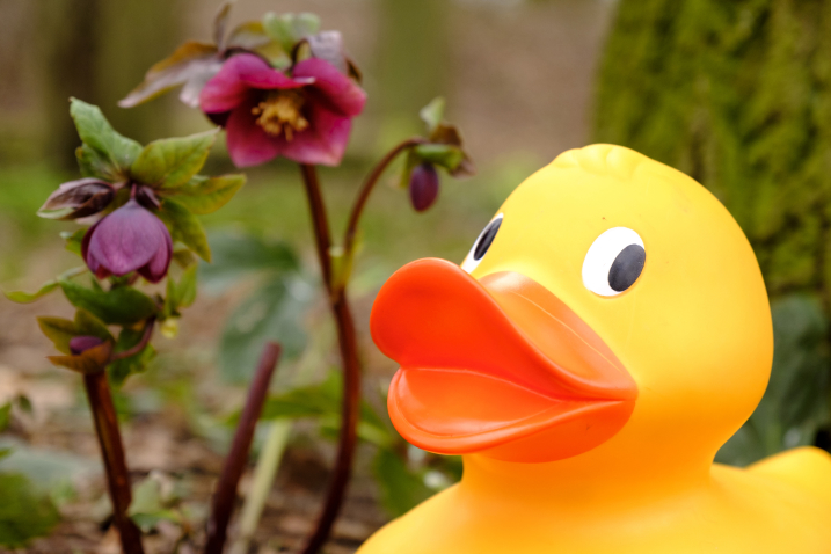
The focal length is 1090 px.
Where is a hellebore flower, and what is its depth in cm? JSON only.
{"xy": [283, 110], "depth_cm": 40.2}
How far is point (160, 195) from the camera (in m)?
0.376
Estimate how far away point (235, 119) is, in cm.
40.9
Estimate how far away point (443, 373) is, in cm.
36.5
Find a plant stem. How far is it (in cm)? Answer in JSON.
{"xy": [369, 191], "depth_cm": 44.0}
